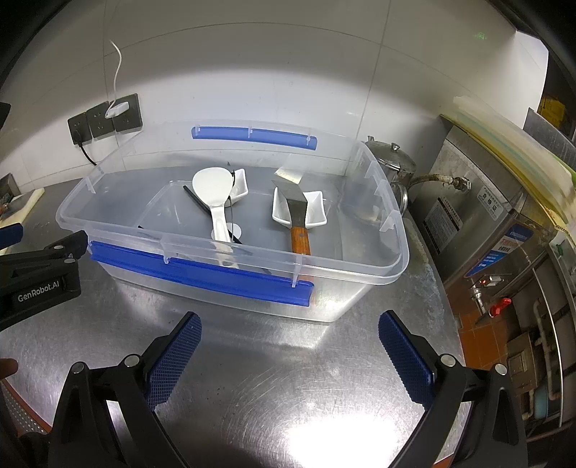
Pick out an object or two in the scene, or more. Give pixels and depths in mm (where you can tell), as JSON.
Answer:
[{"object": "steel appliance", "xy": [486, 212]}, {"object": "wood-handled scraper", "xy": [297, 216], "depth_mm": 313}, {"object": "white rice paddle", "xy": [216, 196], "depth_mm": 311}, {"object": "clear plastic bin", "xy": [392, 266]}, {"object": "metal kettle", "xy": [391, 162], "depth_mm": 292}]

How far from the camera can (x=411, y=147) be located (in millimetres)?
422

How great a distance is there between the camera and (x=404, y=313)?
277mm

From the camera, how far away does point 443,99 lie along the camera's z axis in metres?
0.309

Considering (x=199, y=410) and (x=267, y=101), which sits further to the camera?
(x=267, y=101)

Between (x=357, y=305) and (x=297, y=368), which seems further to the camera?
(x=357, y=305)

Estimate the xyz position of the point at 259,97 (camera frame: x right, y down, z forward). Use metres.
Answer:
(-0.052, -0.296, 0.349)

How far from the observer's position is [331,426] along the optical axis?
0.588ft

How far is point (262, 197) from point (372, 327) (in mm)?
287

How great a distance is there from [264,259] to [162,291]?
19.1 centimetres

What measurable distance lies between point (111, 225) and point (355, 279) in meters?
0.204

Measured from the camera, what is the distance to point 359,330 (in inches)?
10.11

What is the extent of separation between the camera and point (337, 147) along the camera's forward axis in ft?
1.134

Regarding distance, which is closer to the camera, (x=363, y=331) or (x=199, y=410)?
(x=199, y=410)

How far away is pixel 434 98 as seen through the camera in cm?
31.4

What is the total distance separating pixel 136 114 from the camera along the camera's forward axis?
0.331 m

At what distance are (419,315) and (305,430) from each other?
0.224 m

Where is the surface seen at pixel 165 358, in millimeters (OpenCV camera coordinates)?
(-46, 40, 68)
